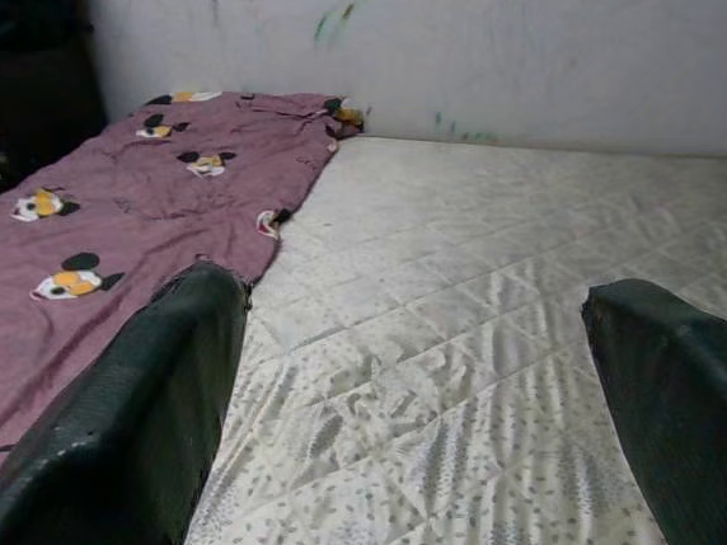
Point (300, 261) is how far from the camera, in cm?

approximately 88.1 centimeters

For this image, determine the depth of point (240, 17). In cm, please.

approximately 132.2 centimeters

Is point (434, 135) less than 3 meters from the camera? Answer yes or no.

yes

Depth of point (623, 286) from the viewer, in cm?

approximately 9.7 centimeters

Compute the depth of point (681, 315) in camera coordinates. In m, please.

approximately 0.078 meters

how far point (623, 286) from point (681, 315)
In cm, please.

approximately 2.0 centimeters

